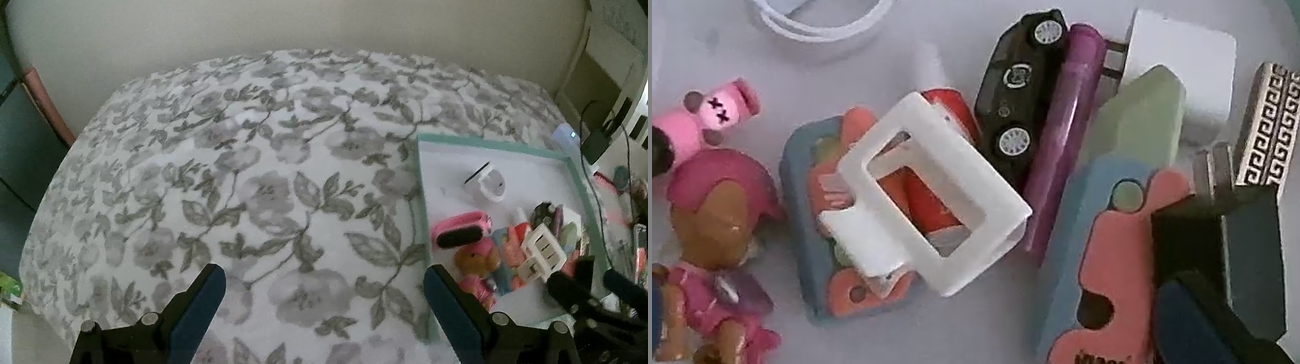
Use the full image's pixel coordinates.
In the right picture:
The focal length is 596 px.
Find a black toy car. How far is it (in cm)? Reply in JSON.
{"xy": [1018, 86], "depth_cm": 19.6}
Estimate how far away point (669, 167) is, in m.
0.186
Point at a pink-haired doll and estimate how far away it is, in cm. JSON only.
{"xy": [719, 250], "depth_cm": 18.2}
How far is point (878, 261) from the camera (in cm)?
15.6
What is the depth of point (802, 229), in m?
0.193
